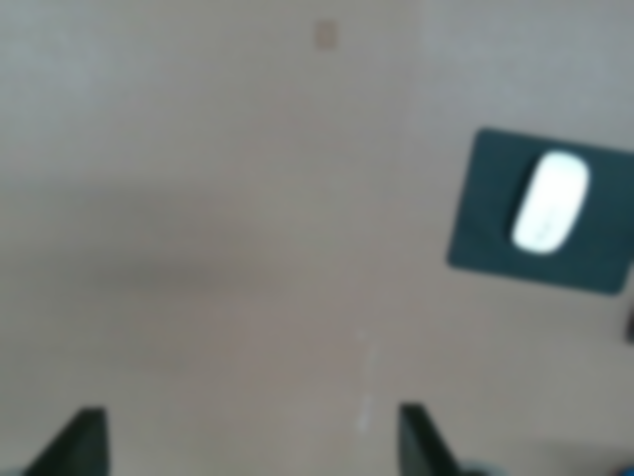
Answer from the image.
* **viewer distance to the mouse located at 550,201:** 52.5 centimeters
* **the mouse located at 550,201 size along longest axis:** 11.0 centimeters
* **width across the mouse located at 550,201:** 5.9 centimeters
